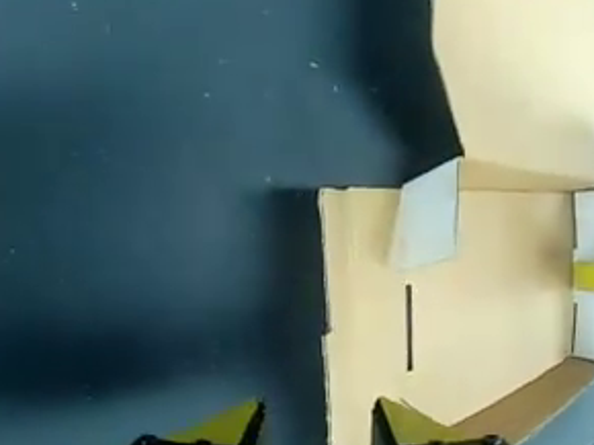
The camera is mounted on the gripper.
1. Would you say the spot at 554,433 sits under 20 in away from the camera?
yes
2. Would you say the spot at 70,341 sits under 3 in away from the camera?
no
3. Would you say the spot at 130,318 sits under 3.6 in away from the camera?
no
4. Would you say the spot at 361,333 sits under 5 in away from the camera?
no
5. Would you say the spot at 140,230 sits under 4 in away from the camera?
no
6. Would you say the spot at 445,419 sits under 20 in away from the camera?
yes
